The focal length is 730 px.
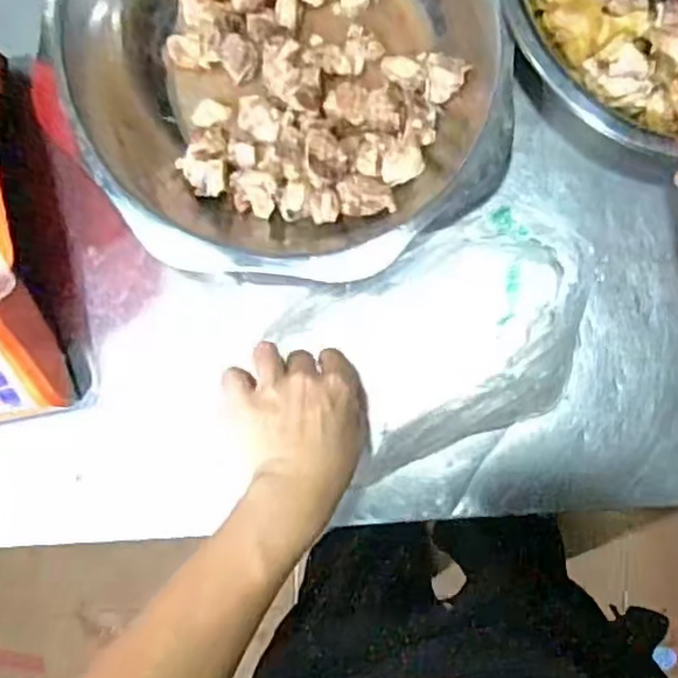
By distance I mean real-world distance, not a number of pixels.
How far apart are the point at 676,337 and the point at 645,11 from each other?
0.268 meters

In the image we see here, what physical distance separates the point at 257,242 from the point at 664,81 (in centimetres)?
35.8

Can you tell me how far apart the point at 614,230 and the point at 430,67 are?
0.677ft

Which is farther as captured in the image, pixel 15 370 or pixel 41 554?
pixel 41 554

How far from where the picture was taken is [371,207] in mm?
600

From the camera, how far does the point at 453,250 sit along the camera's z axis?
24.52 inches

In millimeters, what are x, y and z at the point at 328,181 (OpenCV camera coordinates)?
(-3, -127, 620)

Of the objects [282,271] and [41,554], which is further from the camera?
[41,554]

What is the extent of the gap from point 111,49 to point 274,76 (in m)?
0.125

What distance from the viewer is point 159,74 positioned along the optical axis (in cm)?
66.4

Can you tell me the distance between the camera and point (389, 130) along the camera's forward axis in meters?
0.625

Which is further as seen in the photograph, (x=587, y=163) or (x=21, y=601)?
(x=21, y=601)

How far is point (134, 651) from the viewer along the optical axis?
1.256 feet

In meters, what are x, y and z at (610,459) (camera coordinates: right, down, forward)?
(0.239, 0.105, 0.597)

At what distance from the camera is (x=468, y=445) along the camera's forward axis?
2.036ft

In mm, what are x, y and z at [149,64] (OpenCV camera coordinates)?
(-142, -217, 649)

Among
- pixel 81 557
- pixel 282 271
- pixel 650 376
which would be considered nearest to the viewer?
pixel 650 376

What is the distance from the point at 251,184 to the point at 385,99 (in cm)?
13.0

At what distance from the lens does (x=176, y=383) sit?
0.674m

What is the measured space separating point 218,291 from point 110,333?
0.328 ft

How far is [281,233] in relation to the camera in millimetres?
646

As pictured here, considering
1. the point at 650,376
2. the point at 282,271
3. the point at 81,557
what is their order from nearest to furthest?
the point at 650,376
the point at 282,271
the point at 81,557

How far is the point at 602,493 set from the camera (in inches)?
23.56
